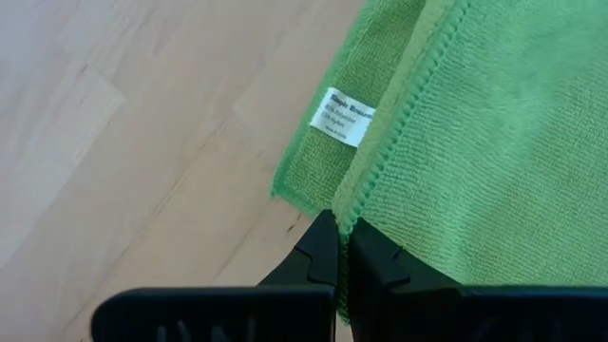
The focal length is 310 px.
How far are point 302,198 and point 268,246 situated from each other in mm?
31

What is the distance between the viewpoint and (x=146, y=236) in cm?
16.0

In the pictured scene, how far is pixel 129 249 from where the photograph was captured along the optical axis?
0.162 metres

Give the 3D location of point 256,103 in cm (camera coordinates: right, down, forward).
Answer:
(-2.5, -3.5, 15.2)

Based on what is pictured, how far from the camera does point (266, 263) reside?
0.157 m

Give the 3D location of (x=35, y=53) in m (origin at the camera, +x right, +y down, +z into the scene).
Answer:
(-0.141, -0.063, 0.158)

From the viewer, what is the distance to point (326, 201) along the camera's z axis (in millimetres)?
147

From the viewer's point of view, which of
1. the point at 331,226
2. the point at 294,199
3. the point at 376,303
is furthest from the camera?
the point at 294,199

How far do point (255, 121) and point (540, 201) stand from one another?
136mm

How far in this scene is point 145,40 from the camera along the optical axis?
153 millimetres

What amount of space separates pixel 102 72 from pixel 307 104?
107 millimetres

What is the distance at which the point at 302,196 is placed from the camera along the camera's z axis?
0.150 metres

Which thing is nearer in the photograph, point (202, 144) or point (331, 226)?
point (331, 226)

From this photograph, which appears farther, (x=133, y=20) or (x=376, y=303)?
(x=133, y=20)

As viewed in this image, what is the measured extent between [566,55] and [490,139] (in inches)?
1.94

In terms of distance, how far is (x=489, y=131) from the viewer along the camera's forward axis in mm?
133

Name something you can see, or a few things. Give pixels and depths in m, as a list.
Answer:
- white label (343,120): 0.144 m

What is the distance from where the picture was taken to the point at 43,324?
168mm
